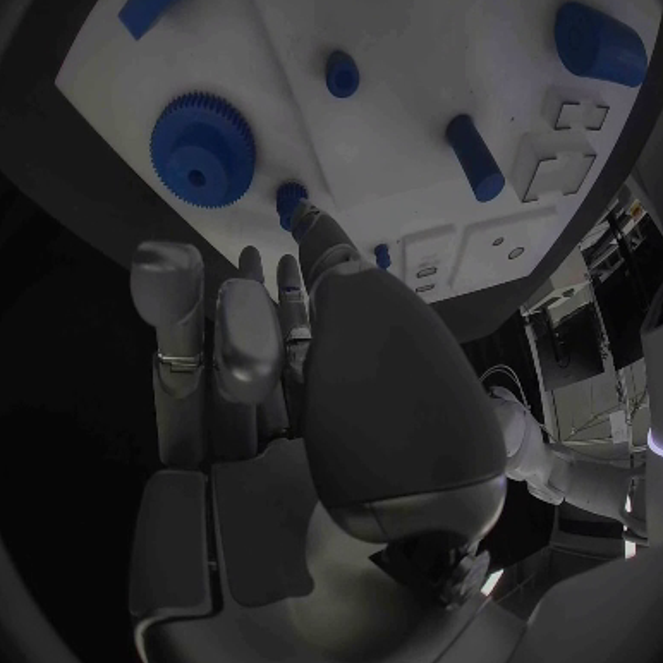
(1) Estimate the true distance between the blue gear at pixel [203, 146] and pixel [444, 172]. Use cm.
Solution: The distance is about 14 centimeters.
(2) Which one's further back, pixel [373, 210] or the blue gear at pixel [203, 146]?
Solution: Pixel [373, 210], by depth.
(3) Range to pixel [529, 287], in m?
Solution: Roughly 0.35 meters.
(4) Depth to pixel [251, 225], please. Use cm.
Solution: Roughly 17 centimeters.
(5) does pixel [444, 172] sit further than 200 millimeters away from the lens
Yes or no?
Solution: No
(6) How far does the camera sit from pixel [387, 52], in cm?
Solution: Around 6 centimeters.
